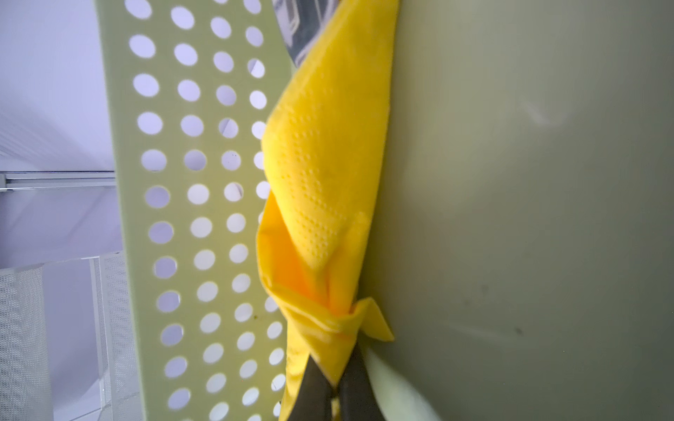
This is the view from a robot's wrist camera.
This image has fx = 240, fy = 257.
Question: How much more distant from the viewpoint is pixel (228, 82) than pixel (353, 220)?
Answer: Approx. 0.032 m.

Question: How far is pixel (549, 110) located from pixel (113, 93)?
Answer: Approx. 0.137 m.

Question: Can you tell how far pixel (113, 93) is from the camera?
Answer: Approx. 0.092 m.

